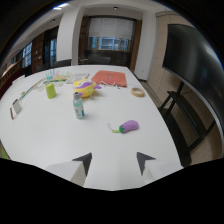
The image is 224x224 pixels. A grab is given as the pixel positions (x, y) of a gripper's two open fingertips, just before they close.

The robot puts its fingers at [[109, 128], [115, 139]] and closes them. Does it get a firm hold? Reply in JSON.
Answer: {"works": false, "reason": "misses"}

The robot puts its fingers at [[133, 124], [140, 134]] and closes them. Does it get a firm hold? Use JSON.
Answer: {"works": false, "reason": "finger_hits_object"}

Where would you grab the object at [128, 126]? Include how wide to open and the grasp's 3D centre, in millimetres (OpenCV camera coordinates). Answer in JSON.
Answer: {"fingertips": [[123, 121], [129, 135]], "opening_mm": 77, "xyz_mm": [59, 63, 348]}

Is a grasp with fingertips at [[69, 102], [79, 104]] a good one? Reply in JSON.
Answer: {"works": false, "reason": "misses"}

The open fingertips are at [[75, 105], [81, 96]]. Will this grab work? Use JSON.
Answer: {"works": true}

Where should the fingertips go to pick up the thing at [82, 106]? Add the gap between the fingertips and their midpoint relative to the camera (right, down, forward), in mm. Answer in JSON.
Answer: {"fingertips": [[68, 103], [86, 97]], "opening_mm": 73, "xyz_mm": [-134, -48, 320]}

